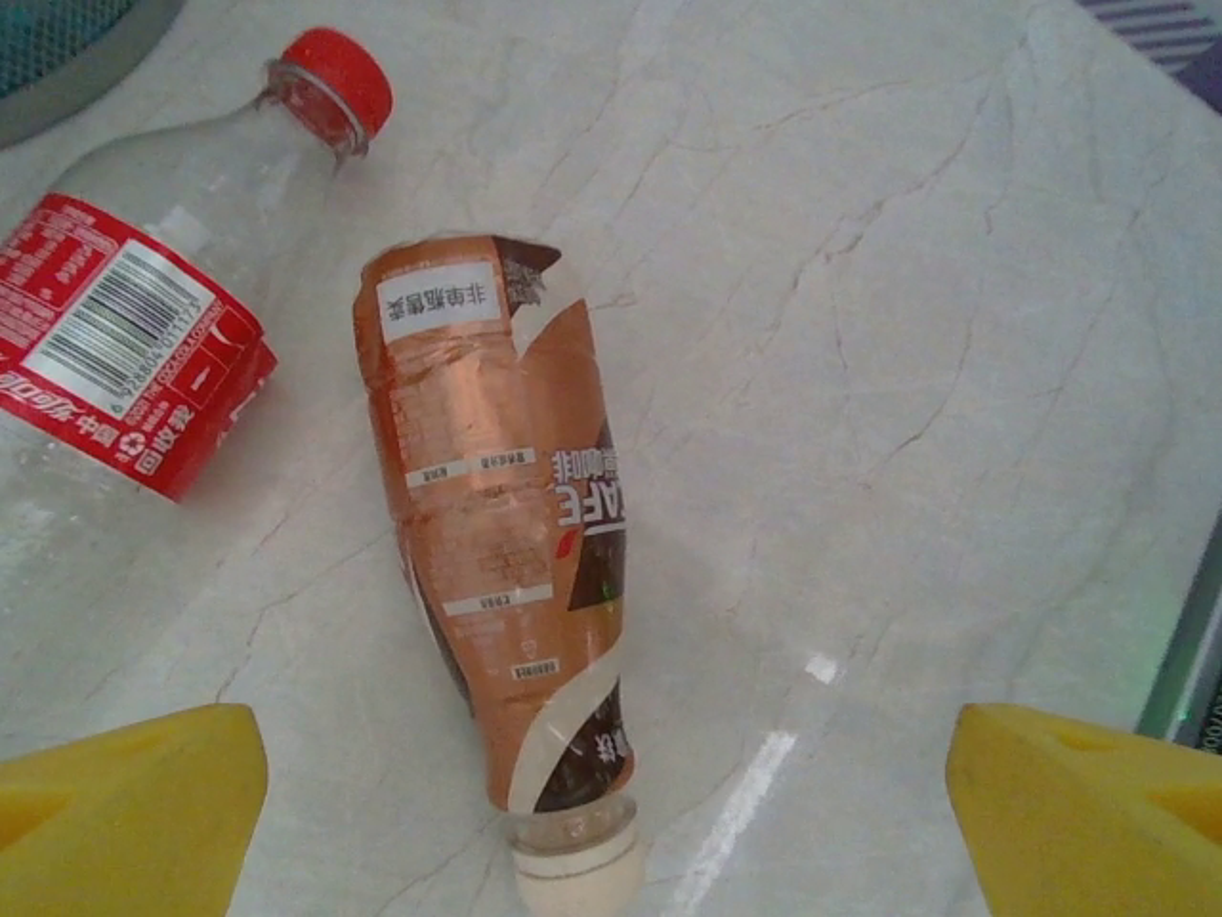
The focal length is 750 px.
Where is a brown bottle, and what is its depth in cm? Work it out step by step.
Position in the image: (506, 593)
Endpoints: (416, 597), (623, 557)
Apparent size = sqrt((623 - 416)^2 + (597 - 557)^2) = 211 px
Physical size: about 5.0 cm
Distance = focal length * physical size / apparent size = 750 * 5.0 / 211 = 17.8 cm
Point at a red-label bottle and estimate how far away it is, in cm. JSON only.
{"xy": [115, 363], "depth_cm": 15.3}
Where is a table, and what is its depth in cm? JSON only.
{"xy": [917, 344], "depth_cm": 26.9}
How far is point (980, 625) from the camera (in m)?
0.247
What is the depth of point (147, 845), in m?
0.071
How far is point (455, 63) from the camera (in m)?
0.257
